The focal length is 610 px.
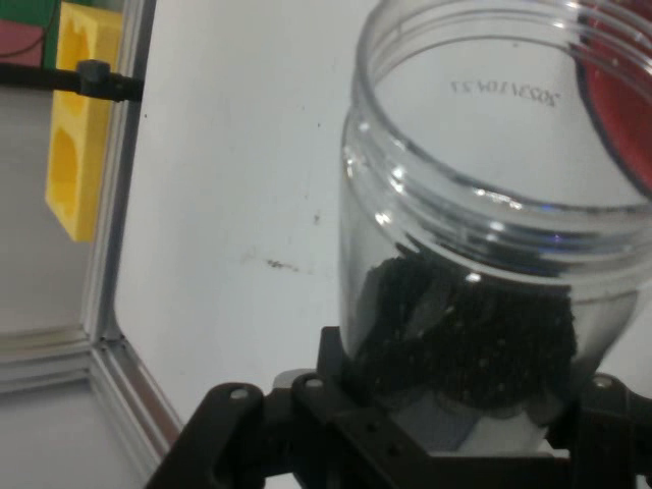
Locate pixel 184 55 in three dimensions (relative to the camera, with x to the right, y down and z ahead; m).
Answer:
(-0.124, -0.166, 0.544)

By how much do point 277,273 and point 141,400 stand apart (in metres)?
0.444

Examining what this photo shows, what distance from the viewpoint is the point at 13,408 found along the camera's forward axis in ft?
2.627

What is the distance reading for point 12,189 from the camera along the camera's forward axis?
136.3cm

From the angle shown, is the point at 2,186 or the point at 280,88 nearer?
the point at 280,88

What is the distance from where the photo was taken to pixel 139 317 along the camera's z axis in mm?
654

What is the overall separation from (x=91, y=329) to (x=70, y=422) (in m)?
0.128

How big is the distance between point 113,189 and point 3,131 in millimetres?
1006

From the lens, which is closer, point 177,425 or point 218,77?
point 218,77

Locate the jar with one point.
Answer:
(490, 233)

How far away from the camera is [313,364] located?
1.384 feet

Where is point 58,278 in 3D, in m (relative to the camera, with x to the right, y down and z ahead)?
(-0.485, 0.062, 1.127)

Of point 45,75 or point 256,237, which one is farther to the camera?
point 45,75

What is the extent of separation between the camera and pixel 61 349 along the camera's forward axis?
84.9 cm

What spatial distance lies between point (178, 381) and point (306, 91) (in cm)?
31.8

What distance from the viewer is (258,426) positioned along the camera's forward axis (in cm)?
13.3

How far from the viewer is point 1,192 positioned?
134.6cm

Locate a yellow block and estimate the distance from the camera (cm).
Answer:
(76, 153), 87.3 cm

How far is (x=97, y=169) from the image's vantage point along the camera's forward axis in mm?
815
